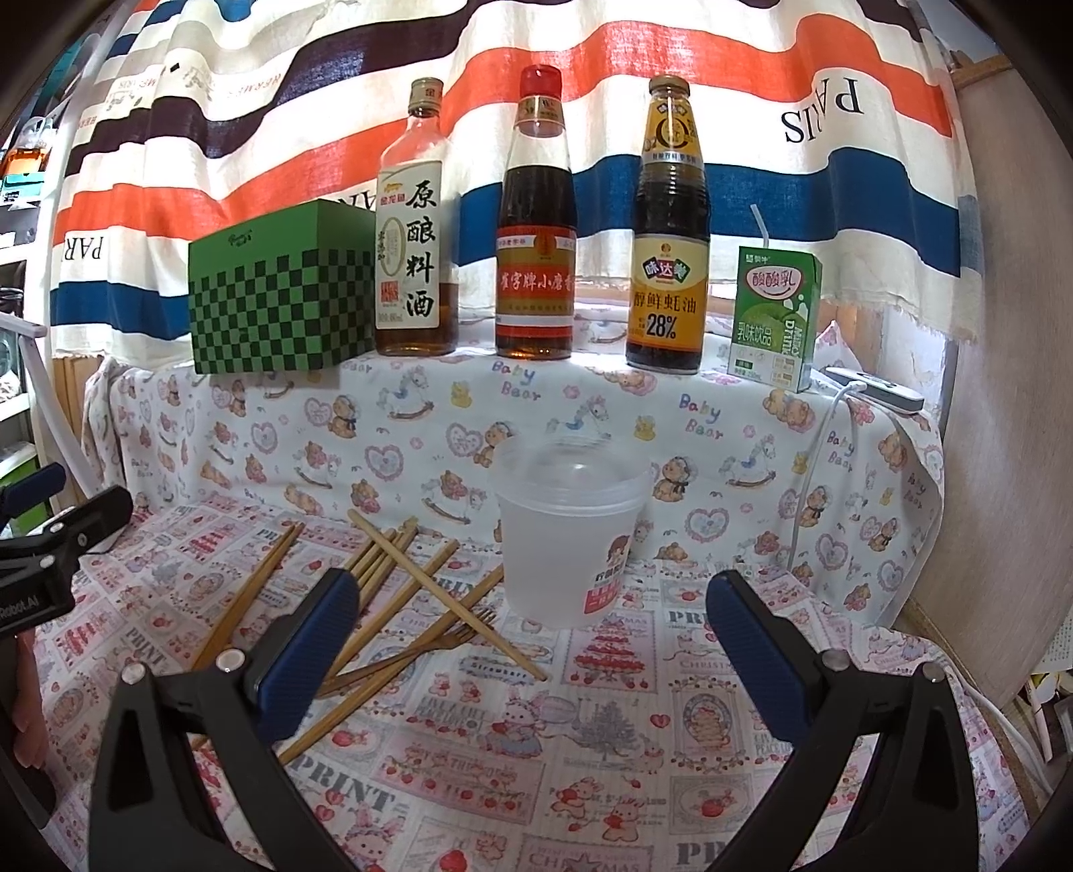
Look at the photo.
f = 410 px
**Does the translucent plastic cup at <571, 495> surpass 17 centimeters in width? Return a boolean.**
False

